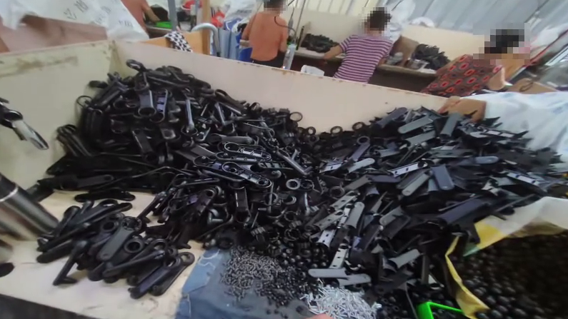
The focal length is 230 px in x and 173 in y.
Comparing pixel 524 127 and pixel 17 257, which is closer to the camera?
pixel 17 257

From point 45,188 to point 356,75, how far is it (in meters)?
2.288

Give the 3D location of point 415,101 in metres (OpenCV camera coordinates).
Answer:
(0.269, -0.153, 0.563)

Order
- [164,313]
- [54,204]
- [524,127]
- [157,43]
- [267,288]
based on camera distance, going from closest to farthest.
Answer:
[164,313] → [267,288] → [54,204] → [524,127] → [157,43]

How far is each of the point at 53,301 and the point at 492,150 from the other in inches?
31.75

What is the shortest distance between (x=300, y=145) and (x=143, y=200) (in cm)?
41.1

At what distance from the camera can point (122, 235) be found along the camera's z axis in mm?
303

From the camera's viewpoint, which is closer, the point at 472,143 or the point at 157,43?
the point at 472,143

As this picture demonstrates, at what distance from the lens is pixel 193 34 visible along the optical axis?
935mm

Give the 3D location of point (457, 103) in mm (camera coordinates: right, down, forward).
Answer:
(350, -146, 565)

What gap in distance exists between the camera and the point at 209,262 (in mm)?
351

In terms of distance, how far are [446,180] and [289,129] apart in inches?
13.48

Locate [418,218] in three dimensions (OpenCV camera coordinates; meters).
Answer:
(0.243, 0.146, 0.437)

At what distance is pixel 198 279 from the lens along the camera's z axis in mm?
318

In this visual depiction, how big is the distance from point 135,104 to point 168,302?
1.529ft

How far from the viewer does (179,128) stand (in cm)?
43.9

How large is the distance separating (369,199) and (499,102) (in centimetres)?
36.9

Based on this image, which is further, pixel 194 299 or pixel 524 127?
pixel 524 127

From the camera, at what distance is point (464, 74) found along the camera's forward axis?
214.9cm

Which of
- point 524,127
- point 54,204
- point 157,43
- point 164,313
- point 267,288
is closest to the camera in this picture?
point 164,313

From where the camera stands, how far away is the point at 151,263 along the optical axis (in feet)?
1.024

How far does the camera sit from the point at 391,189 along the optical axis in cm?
48.1

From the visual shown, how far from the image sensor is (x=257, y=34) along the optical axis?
6.659 feet
